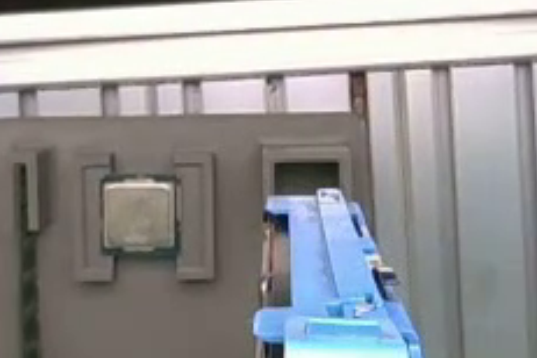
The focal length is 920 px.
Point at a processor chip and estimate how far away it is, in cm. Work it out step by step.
Pixel: (135, 222)
Edge pixels: (138, 177), (138, 252)
Span in the image = 252 - 177 = 75 px
True span ≈ 3.5 cm
Distance = focal length × true span / span in the image = 920 × 3.5 / 75 = 42.9 cm
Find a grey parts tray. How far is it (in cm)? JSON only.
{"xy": [140, 308], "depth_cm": 43.6}
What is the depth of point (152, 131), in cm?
43.7
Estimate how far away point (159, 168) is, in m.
0.432
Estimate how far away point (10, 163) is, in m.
0.414
